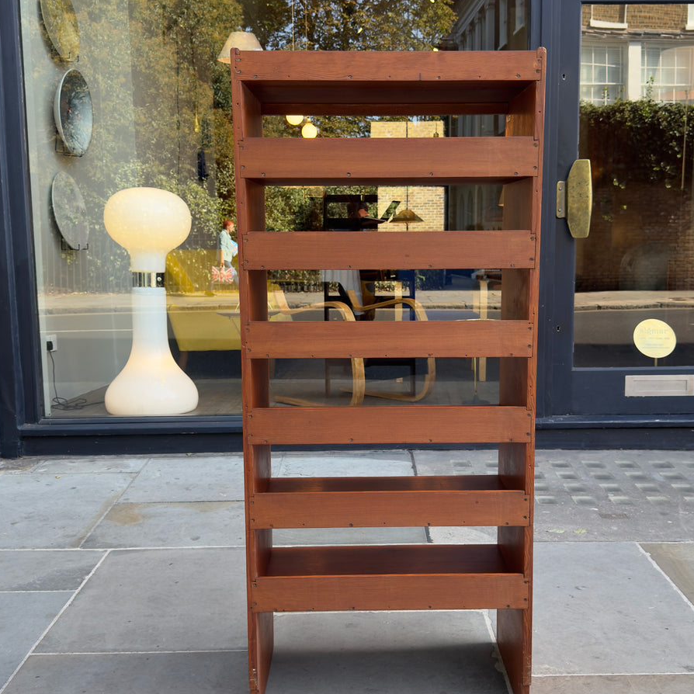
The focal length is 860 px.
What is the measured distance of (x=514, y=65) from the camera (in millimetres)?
2224

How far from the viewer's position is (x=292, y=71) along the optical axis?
7.34ft

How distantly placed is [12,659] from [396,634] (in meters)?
1.24

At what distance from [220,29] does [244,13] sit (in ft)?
0.91

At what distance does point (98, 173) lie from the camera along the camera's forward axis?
19.3 feet

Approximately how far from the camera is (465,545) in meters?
2.70

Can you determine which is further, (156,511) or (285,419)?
(156,511)

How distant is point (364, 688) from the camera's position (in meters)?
2.54

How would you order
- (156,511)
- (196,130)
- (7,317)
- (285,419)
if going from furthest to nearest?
(196,130) → (7,317) → (156,511) → (285,419)

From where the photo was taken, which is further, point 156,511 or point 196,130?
point 196,130

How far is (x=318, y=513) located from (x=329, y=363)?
10.2ft

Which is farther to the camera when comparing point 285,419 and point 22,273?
point 22,273

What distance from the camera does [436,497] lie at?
2392 mm

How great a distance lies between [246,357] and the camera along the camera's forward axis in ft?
7.63

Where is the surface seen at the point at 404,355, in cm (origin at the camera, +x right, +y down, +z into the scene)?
(15, 2, 227)

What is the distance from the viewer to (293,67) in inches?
88.1

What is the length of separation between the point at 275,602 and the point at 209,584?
3.29 feet

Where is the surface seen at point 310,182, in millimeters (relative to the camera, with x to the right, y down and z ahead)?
(-107, -481, 2512)

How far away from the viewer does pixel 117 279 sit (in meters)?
5.83

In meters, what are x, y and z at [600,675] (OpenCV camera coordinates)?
(0.77, 1.00, 2.56)

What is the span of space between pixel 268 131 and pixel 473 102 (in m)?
2.36

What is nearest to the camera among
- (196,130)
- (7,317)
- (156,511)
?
(156,511)

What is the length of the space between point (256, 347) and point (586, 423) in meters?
3.31
